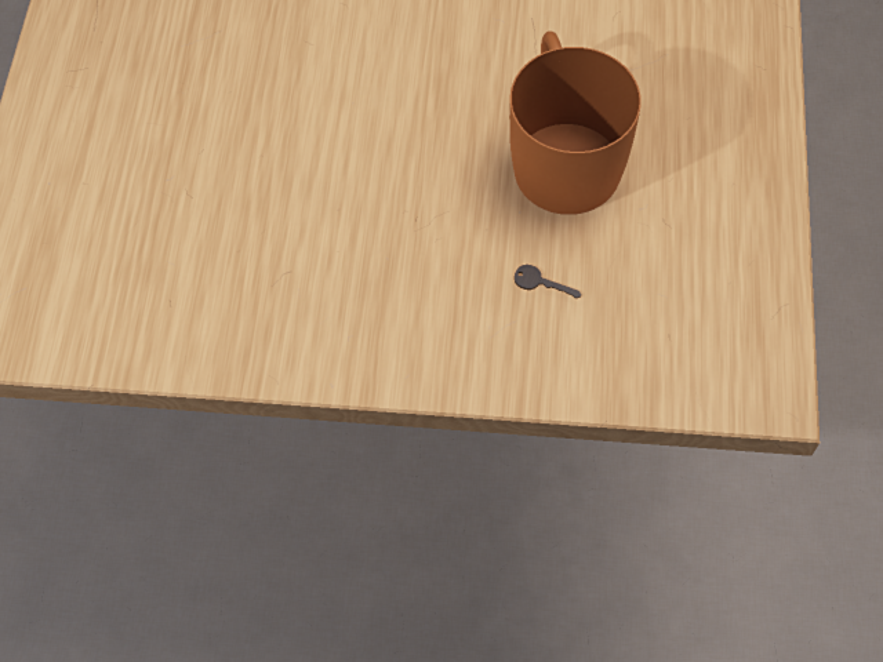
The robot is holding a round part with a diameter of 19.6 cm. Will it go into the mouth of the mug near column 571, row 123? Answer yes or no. No
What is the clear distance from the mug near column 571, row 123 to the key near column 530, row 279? Roughly 5.1 cm
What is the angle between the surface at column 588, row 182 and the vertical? Roughly 3 deg
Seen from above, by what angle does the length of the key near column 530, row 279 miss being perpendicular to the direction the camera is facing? Roughly 23 deg
